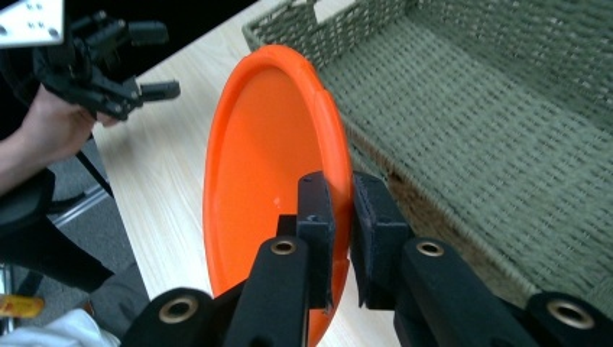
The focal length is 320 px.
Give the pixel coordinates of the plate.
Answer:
[262,145]

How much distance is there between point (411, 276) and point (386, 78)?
1.244 feet

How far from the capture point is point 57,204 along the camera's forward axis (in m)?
1.363

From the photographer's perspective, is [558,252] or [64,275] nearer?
[558,252]

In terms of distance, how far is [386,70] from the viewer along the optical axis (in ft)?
1.353

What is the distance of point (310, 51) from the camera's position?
40.3cm

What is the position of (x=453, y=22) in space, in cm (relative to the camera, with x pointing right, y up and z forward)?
(19.8, 20.3, 41.9)

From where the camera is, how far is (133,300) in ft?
1.424

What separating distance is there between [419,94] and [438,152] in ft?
0.278

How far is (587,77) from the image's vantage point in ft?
1.057

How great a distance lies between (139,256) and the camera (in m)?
0.370

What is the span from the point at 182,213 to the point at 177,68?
0.914ft

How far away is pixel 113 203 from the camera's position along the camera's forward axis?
1.407 meters

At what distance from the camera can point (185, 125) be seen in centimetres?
46.1

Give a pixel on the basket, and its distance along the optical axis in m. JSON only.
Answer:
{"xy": [493, 130], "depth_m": 0.338}

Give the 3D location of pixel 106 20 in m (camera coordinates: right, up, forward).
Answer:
(-0.231, 0.176, 0.360)

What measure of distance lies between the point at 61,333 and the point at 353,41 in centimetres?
53.6

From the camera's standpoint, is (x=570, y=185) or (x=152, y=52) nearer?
(x=570, y=185)

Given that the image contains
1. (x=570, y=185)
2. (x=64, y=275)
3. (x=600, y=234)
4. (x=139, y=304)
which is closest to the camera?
(x=600, y=234)
